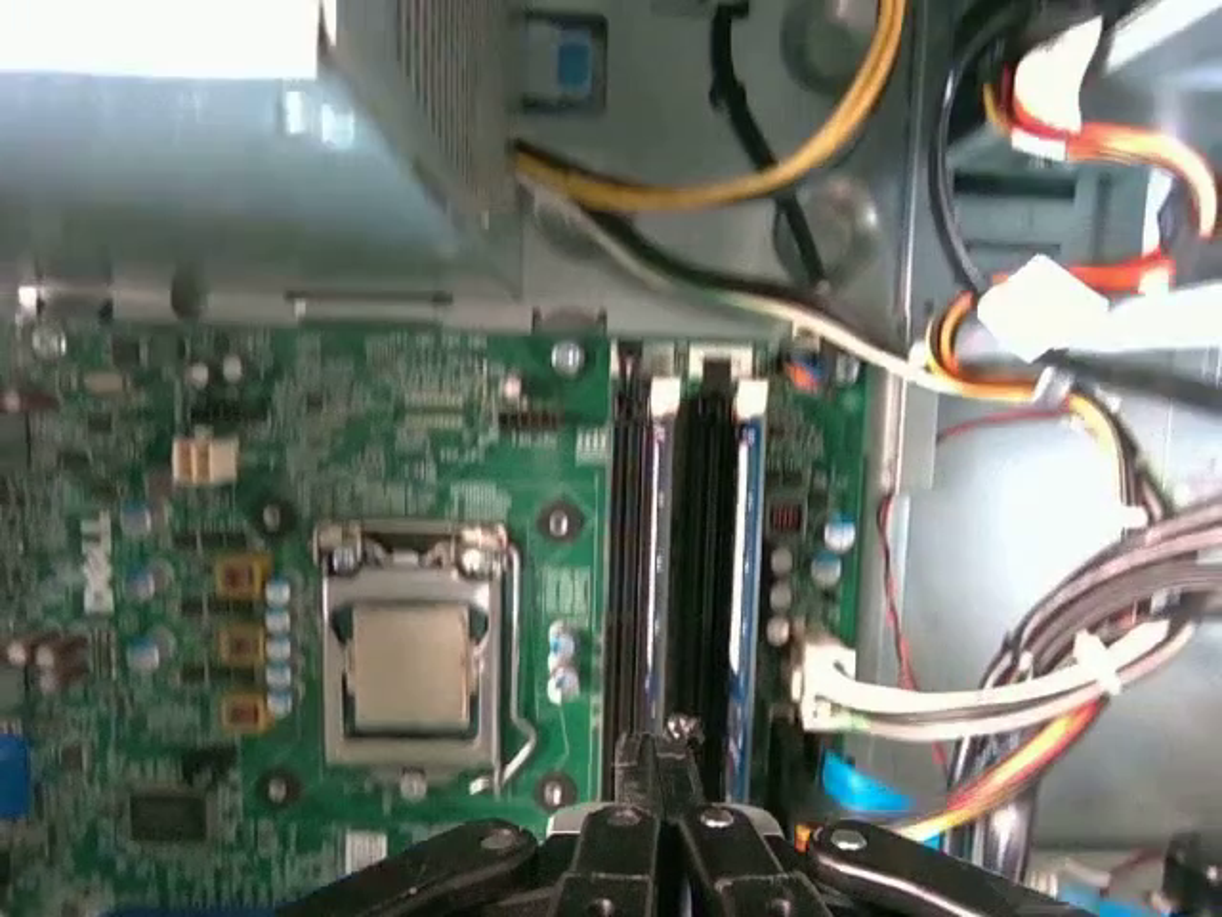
Operator: dist the white latches near (x=663, y=400) to the socket near (x=411, y=660)? Round it.
Robot: 4 inches
Operator: Grasp planning: width of the socket? Round it.
Robot: 2 inches
Operator: Please tell me the depth of the socket as seen from the camera. Round it.
Robot: 8 inches
Operator: What is the depth value of the white latches? Round it.
Robot: 7 inches
Operator: How long is the socket physically? Round it.
Robot: 3 inches
